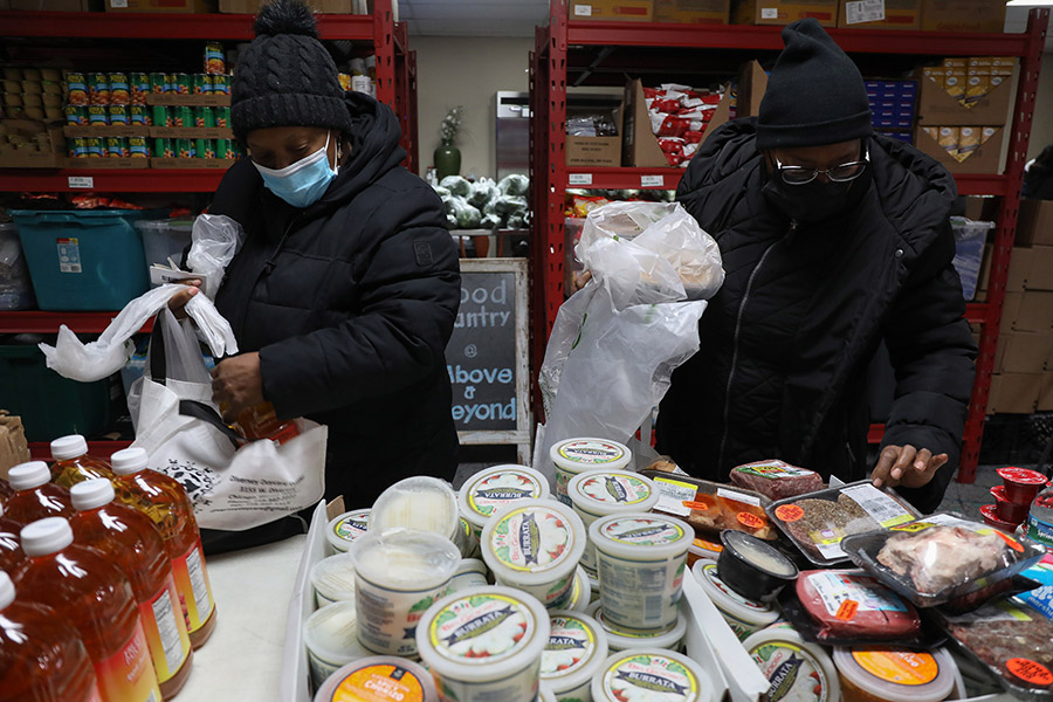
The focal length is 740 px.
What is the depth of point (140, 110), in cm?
253.4
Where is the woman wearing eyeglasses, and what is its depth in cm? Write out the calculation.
Position in the image: (821, 290)
Endpoints: (807, 20), (832, 473)
Size in the image = √((832 - 807)² + (473 - 20)²) = 454 px
Actual size ≈ 87.1 cm
Distance from the camera = focal length × actual size / size in the image = 740 × 87.1 / 454 = 142.0 cm
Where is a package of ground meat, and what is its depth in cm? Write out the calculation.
Position in the image: (942, 559)
Endpoints: (846, 552), (1040, 559)
Size in the image = √((1040 - 846)² + (559 - 552)²) = 194 px
Actual size ≈ 25.0 cm
Distance from the camera = focal length × actual size / size in the image = 740 × 25.0 / 194 = 95.4 cm
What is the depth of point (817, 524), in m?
1.11
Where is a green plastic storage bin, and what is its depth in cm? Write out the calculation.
Position in the image: (84, 256)
Endpoints: (22, 248), (145, 268)
Size in the image = √((145 - 22)² + (268 - 248)²) = 125 px
Actual size ≈ 43.7 cm
Distance from the camera = focal length × actual size / size in the image = 740 × 43.7 / 125 = 258.7 cm
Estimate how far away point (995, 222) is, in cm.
301.3
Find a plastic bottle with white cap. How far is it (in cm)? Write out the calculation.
Position in the image: (173, 532)
Endpoints: (131, 448), (211, 633)
Size in the image = √((211 - 131)² + (633 - 448)²) = 202 px
Actual size ≈ 26.1 cm
Distance from the camera = focal length × actual size / size in the image = 740 × 26.1 / 202 = 95.6 cm
